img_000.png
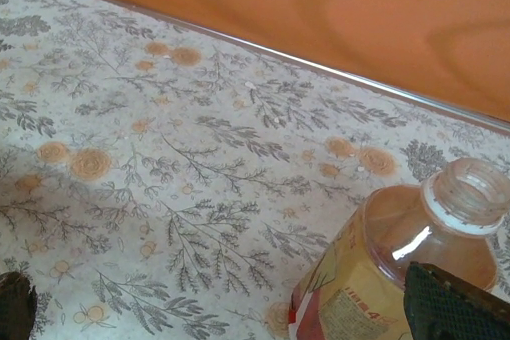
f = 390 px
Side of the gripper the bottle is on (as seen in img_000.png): right
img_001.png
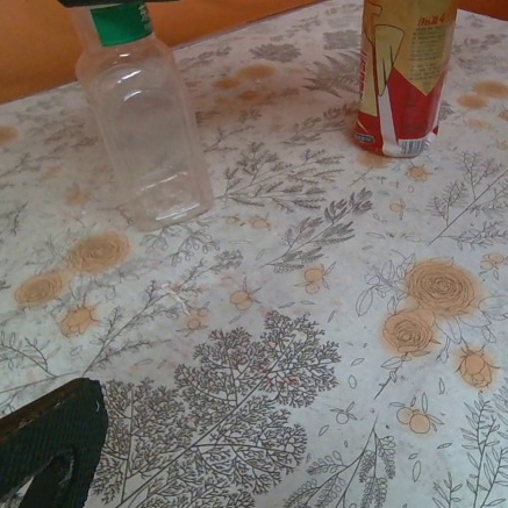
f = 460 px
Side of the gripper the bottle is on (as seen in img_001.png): left
